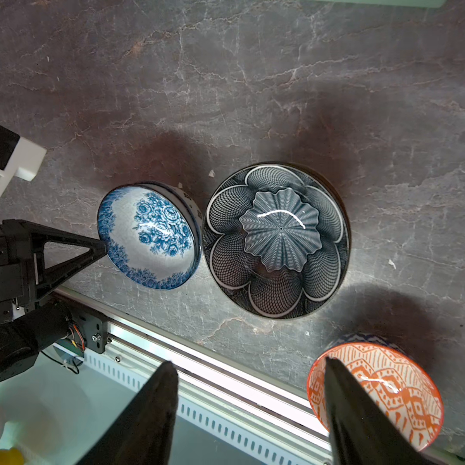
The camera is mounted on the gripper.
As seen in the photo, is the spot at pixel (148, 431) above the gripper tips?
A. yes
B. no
B

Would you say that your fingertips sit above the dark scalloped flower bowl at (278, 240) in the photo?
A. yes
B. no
B

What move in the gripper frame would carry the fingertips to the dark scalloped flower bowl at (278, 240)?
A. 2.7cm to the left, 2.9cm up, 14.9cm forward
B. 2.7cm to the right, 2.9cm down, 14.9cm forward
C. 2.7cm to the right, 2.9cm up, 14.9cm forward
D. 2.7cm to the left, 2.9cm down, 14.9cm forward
B

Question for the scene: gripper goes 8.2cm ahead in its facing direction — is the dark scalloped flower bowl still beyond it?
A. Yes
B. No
A

